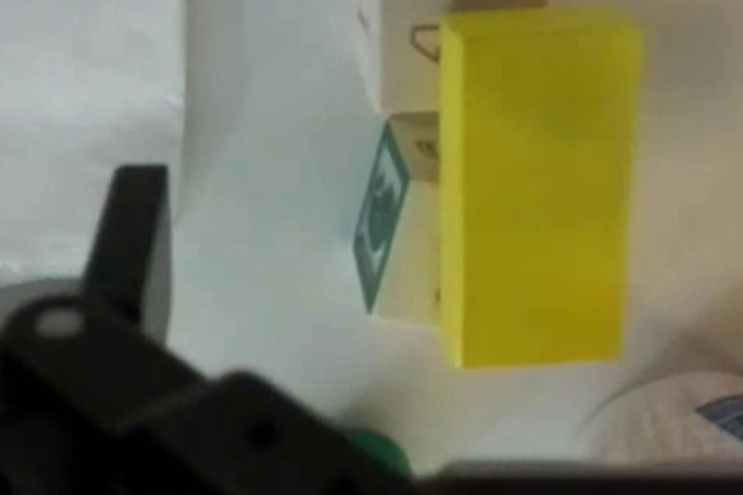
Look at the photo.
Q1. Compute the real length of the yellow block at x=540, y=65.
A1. 2.3 inches

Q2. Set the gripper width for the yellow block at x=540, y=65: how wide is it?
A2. 1.1 inches

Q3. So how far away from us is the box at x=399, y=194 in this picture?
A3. 8.0 inches

